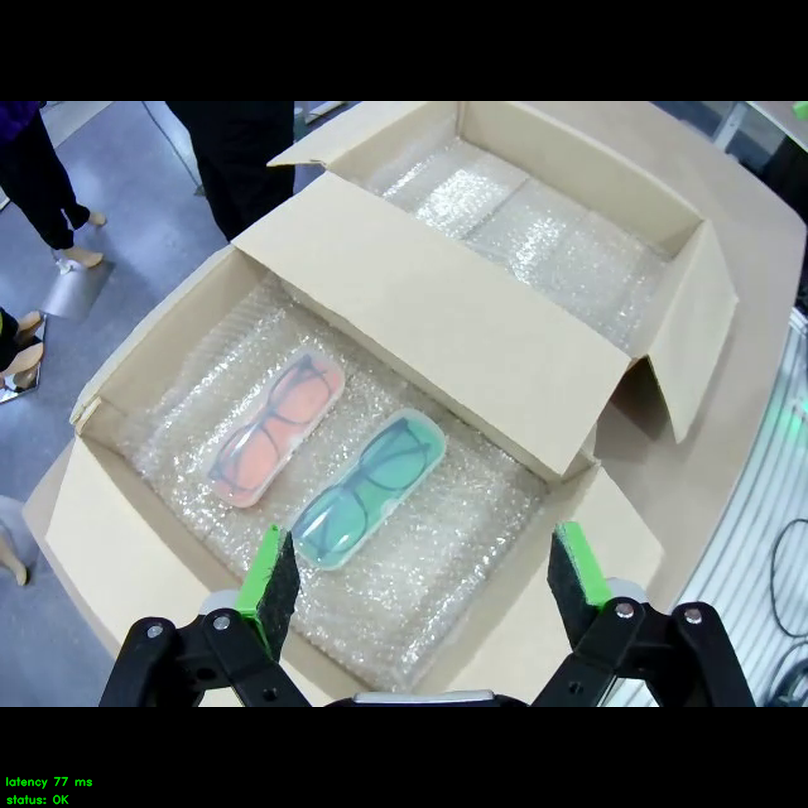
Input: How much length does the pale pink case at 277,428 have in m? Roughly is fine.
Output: 0.17m.
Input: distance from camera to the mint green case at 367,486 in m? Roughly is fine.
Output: 0.38m.
